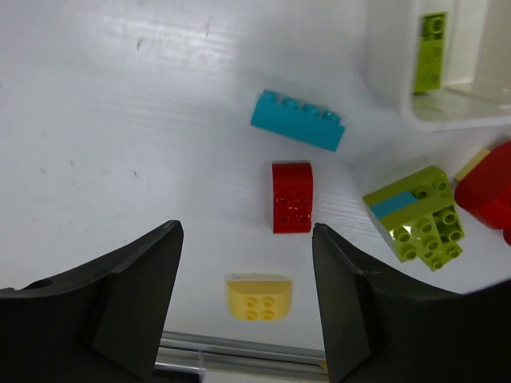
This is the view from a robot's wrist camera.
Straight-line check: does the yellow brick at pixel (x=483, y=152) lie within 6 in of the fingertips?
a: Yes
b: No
b
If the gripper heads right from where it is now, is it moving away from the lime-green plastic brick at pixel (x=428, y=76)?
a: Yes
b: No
b
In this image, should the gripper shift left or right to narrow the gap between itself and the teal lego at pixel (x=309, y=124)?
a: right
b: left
a
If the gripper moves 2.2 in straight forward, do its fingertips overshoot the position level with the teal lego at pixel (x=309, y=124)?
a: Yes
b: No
b
